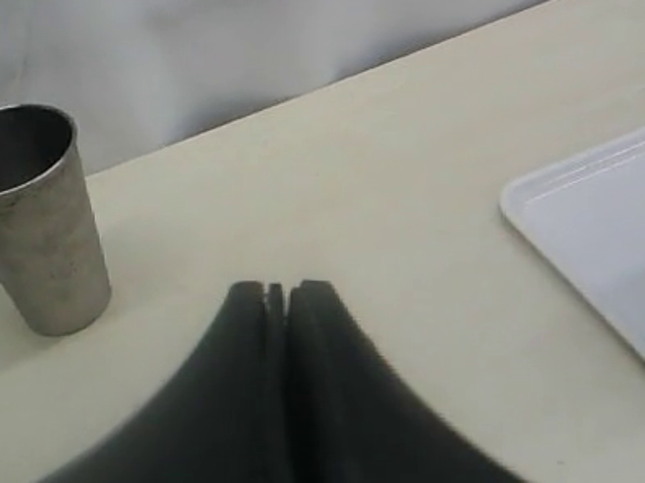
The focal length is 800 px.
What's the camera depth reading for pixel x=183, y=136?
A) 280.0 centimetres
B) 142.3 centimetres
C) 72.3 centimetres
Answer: C) 72.3 centimetres
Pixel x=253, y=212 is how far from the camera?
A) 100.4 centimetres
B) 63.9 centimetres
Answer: B) 63.9 centimetres
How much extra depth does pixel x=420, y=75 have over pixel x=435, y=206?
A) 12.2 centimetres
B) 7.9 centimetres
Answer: A) 12.2 centimetres
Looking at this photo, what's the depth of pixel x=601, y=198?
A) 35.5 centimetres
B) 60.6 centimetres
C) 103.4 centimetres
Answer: B) 60.6 centimetres
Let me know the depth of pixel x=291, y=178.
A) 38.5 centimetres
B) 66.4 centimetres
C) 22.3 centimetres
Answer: B) 66.4 centimetres
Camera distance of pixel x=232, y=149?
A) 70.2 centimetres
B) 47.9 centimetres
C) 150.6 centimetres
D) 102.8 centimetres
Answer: A) 70.2 centimetres
